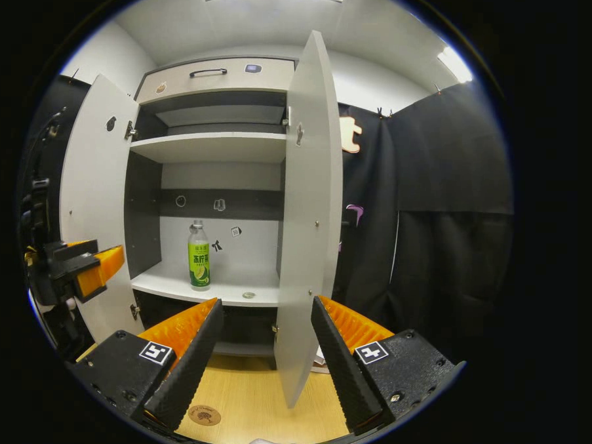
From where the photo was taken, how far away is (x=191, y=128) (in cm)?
61.7

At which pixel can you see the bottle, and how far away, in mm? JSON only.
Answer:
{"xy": [199, 254], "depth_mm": 467}

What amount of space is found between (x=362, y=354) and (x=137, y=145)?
2.089 ft

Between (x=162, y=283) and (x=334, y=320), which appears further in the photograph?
(x=162, y=283)

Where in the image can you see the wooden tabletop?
(250, 401)

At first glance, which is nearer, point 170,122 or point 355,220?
point 170,122

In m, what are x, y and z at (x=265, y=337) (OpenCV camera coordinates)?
(-0.081, 0.409, 0.516)

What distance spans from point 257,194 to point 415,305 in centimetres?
112.5

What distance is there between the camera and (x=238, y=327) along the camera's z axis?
54.0 cm

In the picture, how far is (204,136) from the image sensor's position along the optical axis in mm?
398

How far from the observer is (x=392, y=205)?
1.19m

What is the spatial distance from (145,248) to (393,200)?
1.36 m

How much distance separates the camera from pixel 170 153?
0.50 meters

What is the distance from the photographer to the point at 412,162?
100.6 cm

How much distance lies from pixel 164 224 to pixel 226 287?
1.261ft

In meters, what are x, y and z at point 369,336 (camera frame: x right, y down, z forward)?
(0.046, 0.071, 0.087)

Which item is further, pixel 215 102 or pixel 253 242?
pixel 253 242

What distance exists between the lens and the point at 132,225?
1.451 ft

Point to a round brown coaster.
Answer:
(204,415)

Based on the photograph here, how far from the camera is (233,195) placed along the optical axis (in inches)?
27.07
